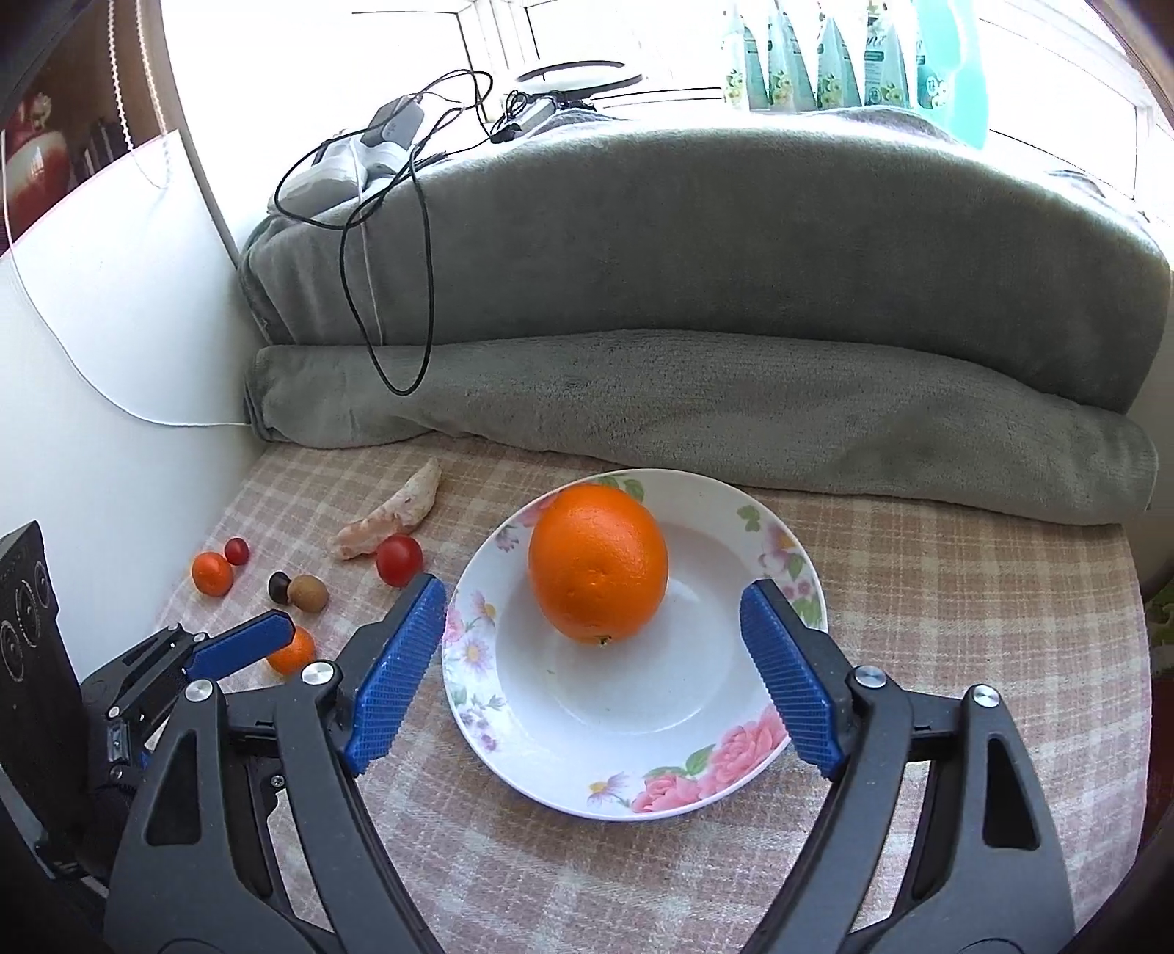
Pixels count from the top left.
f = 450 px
Taking x as the pixel column, increasing rightward, which object would argmin over x return: the red tomato at [397, 558] or the orange at [596, 548]? Answer in JSON.
Answer:
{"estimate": "the red tomato"}
If the brown fruit at [307, 594] were slid straight up to the top edge of the photo, would it still be in the left half? Answer in JSON.
Answer:
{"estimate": "yes"}
Turned a quarter turn counterclockwise, would the orange at [596, 548] sit above the brown fruit at [307, 594] in the picture? Answer in JSON.
Answer:
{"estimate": "yes"}
